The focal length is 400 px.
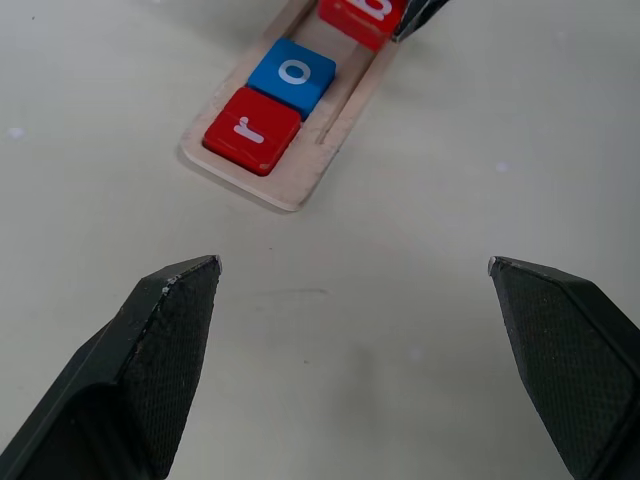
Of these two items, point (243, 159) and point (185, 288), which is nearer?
point (185, 288)

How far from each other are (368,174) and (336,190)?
0.047 ft

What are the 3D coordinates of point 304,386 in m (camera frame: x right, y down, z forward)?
(-0.005, 0.046, 0.124)

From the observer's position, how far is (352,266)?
0.141 metres

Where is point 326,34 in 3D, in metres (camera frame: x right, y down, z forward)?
(0.003, -0.096, 0.180)

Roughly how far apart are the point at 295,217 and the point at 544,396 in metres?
0.095

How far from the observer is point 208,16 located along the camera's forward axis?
0.177 metres

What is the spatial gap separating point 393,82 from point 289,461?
0.148 m

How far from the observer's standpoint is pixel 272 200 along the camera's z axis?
15.2 centimetres

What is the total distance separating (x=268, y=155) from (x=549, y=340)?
0.113 metres

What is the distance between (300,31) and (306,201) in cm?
8.6

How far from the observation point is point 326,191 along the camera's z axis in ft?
0.490

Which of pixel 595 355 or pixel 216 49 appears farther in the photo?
pixel 216 49

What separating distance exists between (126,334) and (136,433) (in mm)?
15

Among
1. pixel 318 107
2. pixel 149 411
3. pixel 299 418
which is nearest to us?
pixel 149 411

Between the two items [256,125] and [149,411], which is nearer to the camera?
[149,411]

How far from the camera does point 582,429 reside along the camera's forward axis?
67 millimetres

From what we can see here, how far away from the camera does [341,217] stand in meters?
0.147

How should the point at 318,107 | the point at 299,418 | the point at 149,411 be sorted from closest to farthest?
the point at 149,411
the point at 299,418
the point at 318,107

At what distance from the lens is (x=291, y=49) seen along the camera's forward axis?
0.168 m

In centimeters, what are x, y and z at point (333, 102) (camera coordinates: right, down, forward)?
(0.6, -6.0, 16.8)

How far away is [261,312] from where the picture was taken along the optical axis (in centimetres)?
13.1

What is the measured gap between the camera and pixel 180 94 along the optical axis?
161 millimetres
